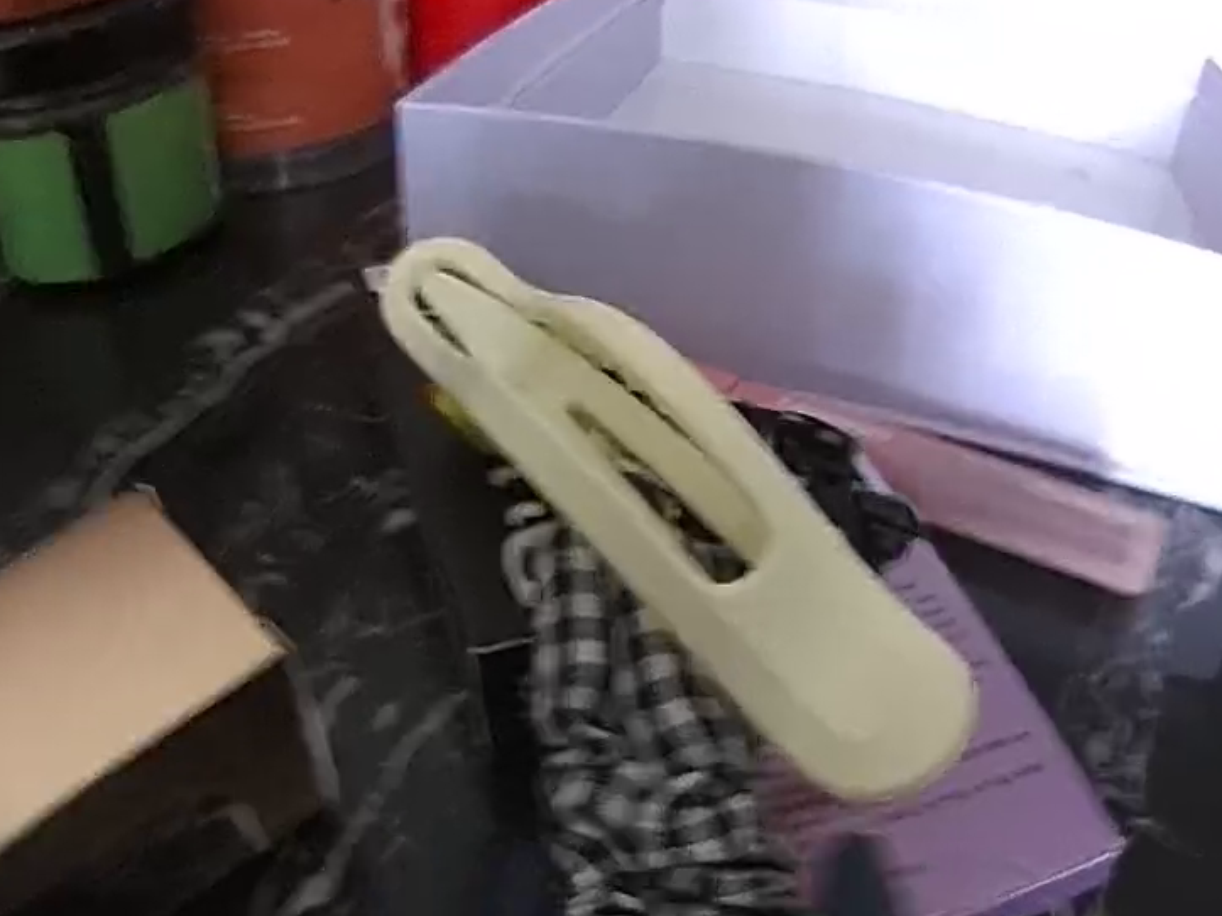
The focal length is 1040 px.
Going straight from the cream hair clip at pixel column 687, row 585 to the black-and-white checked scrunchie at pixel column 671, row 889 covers 3.4 centimeters.
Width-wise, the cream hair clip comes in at 2.3 centimeters.
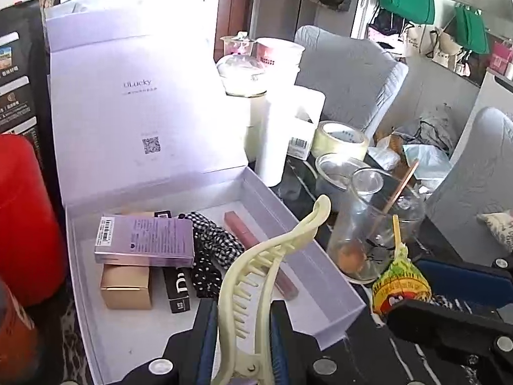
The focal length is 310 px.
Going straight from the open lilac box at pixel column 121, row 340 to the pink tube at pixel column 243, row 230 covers 18.1 centimeters.
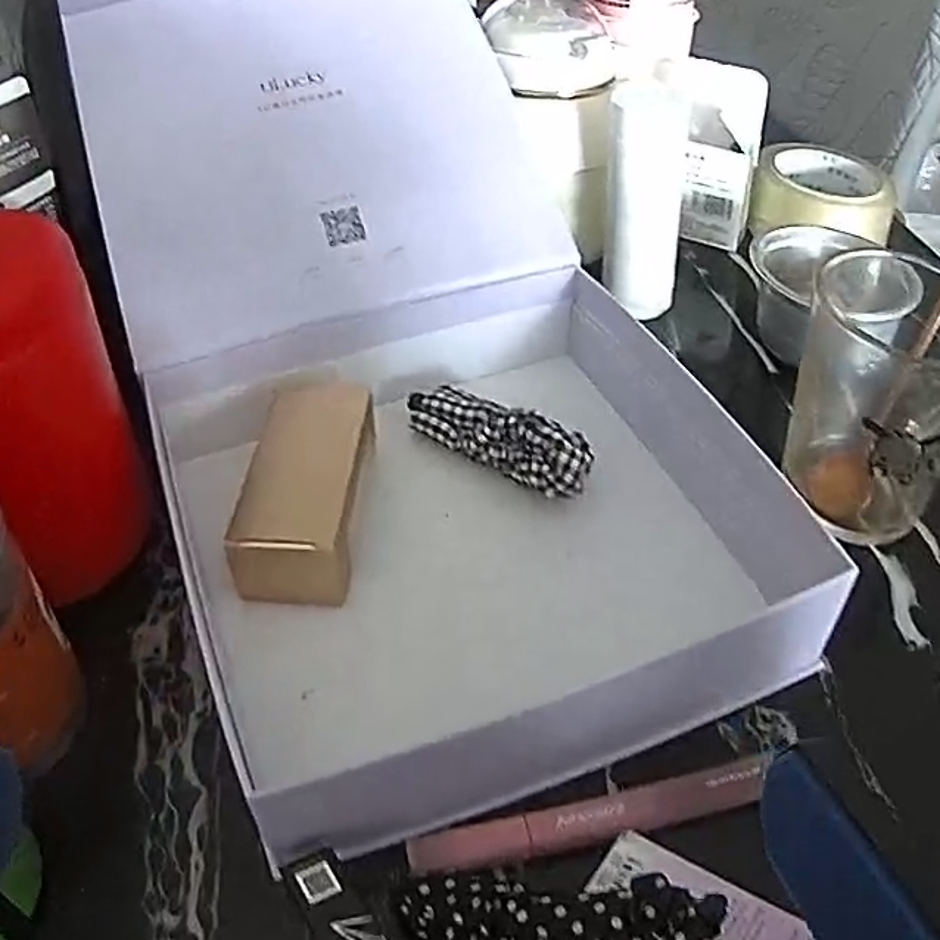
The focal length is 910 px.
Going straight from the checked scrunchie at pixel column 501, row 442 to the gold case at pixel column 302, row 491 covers 9.5 centimeters.
